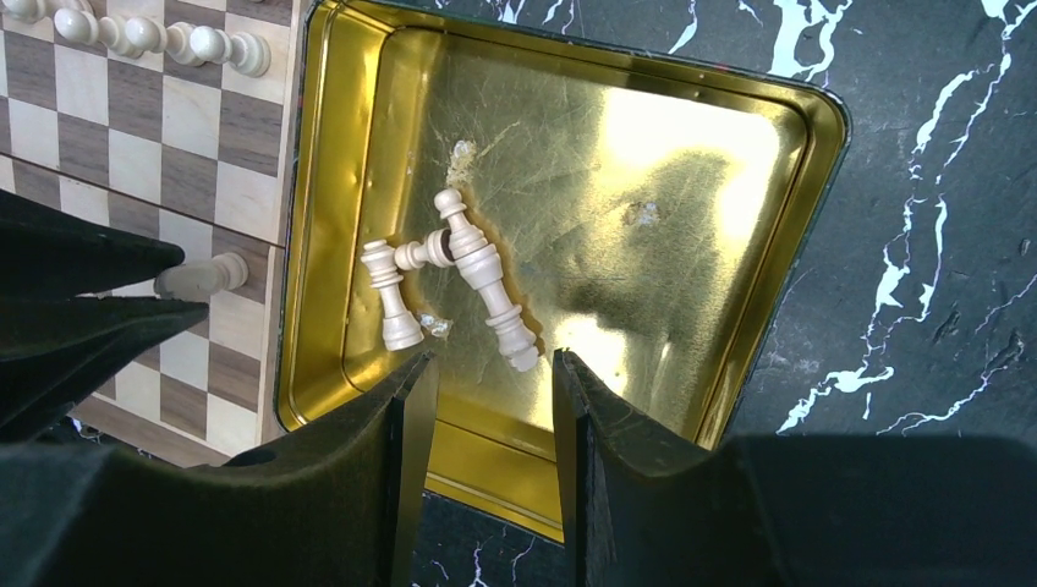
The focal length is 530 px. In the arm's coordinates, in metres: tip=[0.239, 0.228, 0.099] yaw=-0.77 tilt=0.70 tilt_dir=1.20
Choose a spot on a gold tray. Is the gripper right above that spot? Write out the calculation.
Gold tray: at (638, 165)
Where the gripper would land: (557, 298)
Gap right in the picture ≈ 0.031 m
Gap up in the picture ≈ 0.054 m
Picture right, in the arm's axes = (cos(yaw), sin(yaw)) = (cos(-0.77), sin(-0.77)) = (0.718, -0.696)
Picture up, in the arm's axes = (-sin(yaw), cos(yaw)) = (0.696, 0.718)
Move = gap right × picture right + gap up × picture up = 0.031 × (0.718, -0.696) + 0.054 × (0.696, 0.718) = (0.060, 0.017) m
New position = tip + move = (0.239, 0.228) + (0.060, 0.017) = (0.299, 0.245) m
Length of the move = √(0.060² + 0.017²) = 0.062 m
Lined up (within 0.02 m)? 0.062 ≥ 0.02, so no
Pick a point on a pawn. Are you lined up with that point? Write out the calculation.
Pawn: at (221, 48)
Where the gripper would land: (557, 298)
Gap right in the picture ≈ -0.115 m
Gap up in the picture ≈ 0.095 m
Picture right, in the arm's axes = (cos(yaw), sin(yaw)) = (cos(-0.77), sin(-0.77)) = (0.718, -0.696)
Picture up, in the arm's axes = (-sin(yaw), cos(yaw)) = (0.696, 0.718)
Move = gap right × picture right + gap up × picture up = -0.115 × (0.718, -0.696) + 0.095 × (0.696, 0.718) = (-0.016, 0.148) m
New position = tip + move = (0.239, 0.228) + (-0.016, 0.148) = (0.223, 0.376) m
Length of the move = √((-0.016)² + 0.148²) = 0.149 m
Lined up (within 0.02 m)? 0.149 ≥ 0.02, so no
